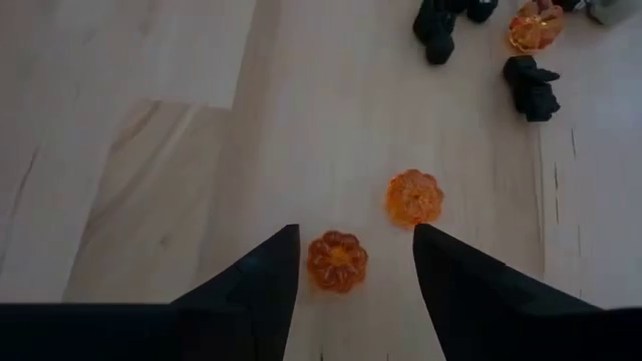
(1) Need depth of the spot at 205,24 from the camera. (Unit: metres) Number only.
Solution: 0.159
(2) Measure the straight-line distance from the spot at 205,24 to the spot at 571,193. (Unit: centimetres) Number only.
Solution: 18.9
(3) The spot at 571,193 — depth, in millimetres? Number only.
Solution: 146
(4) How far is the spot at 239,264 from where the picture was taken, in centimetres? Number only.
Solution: 7.6
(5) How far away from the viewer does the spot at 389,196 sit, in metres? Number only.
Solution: 0.135
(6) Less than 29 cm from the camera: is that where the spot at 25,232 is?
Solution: Yes.
